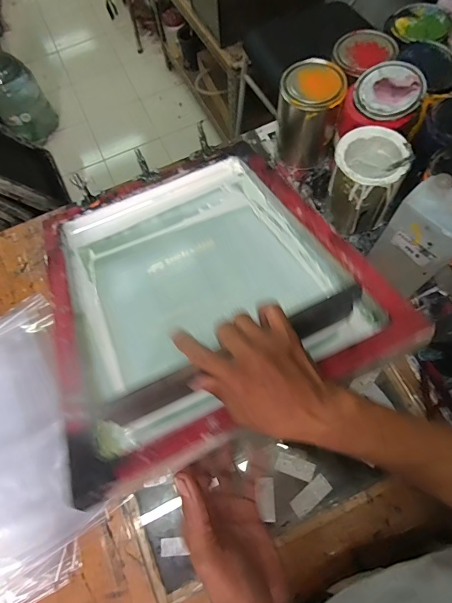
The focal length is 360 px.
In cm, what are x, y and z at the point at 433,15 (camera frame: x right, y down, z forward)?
(35.2, -48.4, 61.5)

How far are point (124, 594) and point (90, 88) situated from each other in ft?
6.769

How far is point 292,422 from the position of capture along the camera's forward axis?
1.045 ft

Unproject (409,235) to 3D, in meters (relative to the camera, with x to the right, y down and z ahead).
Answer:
(0.248, -0.089, 0.492)

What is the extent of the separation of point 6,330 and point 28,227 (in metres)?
0.204

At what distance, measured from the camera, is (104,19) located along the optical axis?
1.923 meters

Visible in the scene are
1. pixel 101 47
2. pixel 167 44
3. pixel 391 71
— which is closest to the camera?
pixel 391 71

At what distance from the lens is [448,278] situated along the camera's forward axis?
593mm

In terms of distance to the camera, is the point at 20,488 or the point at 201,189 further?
the point at 201,189

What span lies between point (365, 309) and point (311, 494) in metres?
0.279

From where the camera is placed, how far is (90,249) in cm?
63.5

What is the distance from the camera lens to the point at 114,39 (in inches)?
76.20

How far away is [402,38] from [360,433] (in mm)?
653

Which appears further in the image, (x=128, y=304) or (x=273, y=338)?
(x=128, y=304)

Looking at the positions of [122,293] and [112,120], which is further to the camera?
[112,120]

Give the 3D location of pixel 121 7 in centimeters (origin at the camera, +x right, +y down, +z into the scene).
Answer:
(-54.3, -152.8, 189.5)

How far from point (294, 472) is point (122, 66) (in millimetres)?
2113

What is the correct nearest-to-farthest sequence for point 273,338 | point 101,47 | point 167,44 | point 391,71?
point 273,338, point 391,71, point 167,44, point 101,47

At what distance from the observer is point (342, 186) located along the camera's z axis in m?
0.560

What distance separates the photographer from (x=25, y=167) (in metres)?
1.563

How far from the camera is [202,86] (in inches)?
60.65

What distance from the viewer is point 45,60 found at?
6.431ft

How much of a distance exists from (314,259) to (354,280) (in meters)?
0.070
